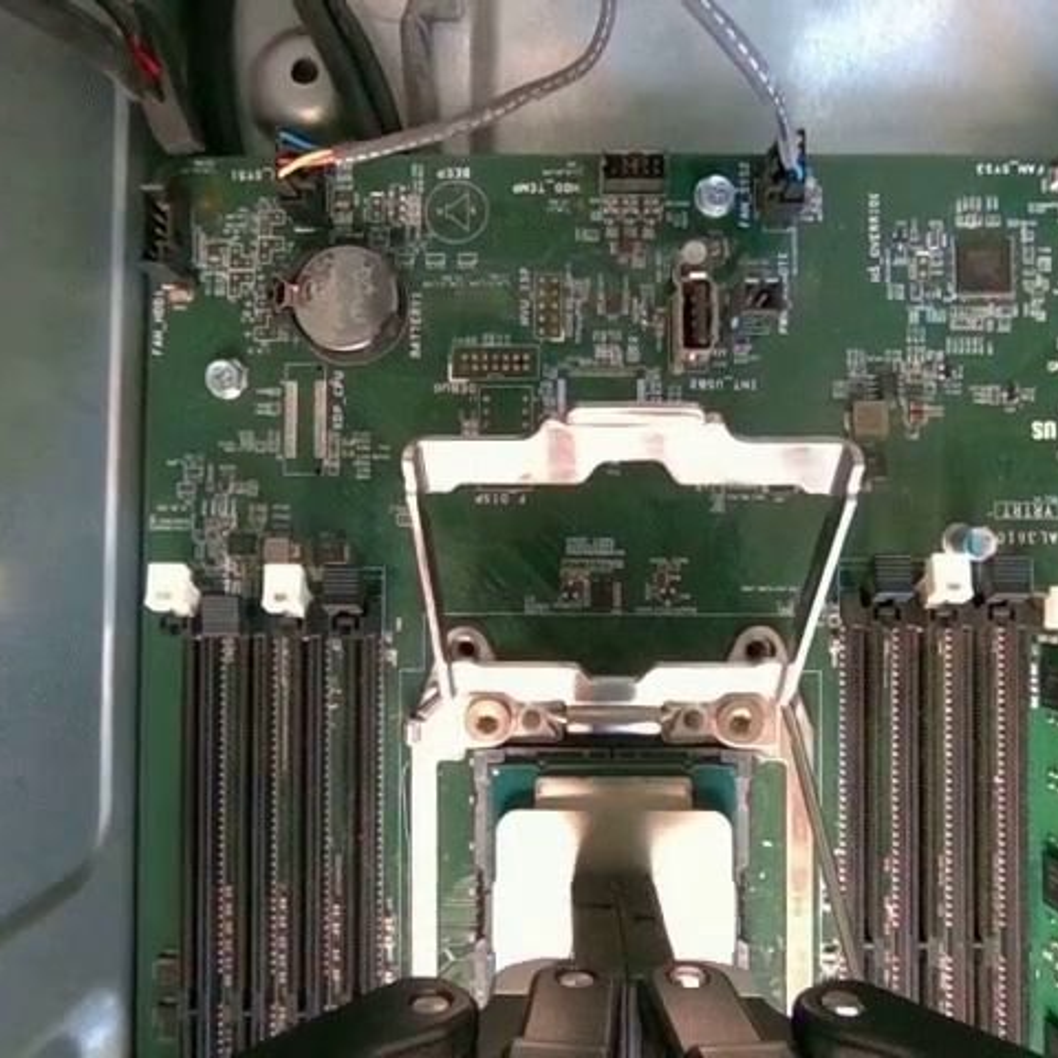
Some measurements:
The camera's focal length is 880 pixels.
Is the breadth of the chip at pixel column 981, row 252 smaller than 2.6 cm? Yes.
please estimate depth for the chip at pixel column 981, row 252 It's 16.7 cm away.
